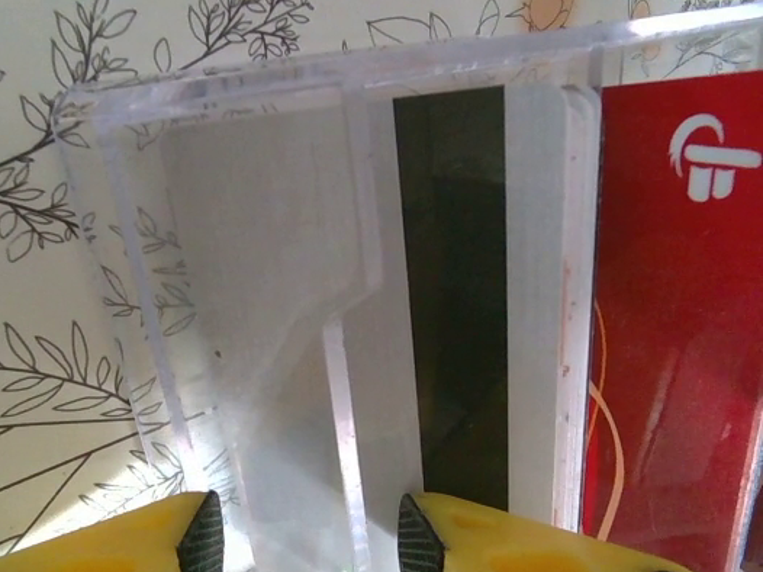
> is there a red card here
yes
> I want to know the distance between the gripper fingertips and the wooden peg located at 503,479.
not in this picture
